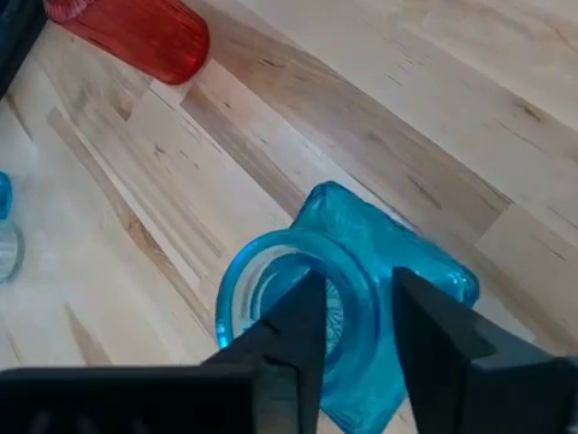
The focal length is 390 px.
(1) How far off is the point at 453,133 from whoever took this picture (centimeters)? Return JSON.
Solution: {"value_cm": 20.6}
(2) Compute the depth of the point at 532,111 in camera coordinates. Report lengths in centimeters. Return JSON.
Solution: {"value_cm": 18.8}
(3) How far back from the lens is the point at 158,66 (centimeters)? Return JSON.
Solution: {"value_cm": 28.9}
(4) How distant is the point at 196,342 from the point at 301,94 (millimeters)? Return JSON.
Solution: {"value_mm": 182}
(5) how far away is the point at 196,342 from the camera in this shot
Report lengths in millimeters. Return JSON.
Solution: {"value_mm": 274}
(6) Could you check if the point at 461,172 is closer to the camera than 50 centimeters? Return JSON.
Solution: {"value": true}
